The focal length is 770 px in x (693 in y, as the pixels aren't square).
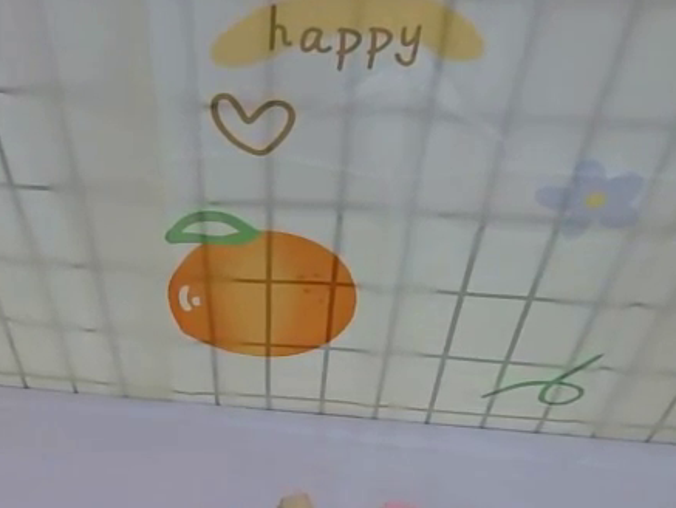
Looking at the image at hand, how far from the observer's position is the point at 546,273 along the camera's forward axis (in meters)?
0.593

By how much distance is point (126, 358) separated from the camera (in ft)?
2.344

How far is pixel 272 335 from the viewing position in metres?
0.668

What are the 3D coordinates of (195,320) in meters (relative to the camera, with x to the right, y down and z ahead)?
(-0.124, 0.065, 0.652)

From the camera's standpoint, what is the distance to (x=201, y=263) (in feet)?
2.008

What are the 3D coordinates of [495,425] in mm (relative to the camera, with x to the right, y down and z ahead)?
(151, 185, 744)

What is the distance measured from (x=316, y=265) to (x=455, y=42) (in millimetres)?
213

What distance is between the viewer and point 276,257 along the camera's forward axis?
0.601 metres

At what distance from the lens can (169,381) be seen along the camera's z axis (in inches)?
28.75

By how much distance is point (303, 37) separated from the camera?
0.476 metres

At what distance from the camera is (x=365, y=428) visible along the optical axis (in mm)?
739

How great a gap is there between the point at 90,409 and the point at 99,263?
0.204 metres

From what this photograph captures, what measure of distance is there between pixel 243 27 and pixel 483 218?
22.0cm

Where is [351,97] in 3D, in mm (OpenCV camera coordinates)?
(7, -109, 505)

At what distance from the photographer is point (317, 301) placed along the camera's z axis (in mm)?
631
